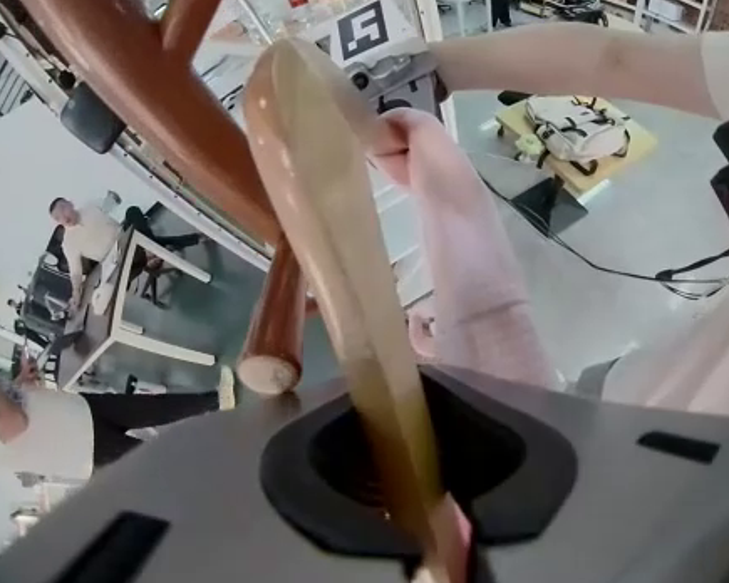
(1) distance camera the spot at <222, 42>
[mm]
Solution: around 245 mm
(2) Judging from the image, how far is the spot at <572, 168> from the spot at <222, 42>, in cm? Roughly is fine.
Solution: around 118 cm
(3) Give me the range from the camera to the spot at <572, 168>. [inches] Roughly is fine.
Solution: around 29 in
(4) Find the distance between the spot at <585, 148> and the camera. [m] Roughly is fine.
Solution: around 0.65 m
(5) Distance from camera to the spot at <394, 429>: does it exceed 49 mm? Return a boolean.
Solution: true
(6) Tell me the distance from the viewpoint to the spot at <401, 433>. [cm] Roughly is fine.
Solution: around 8 cm
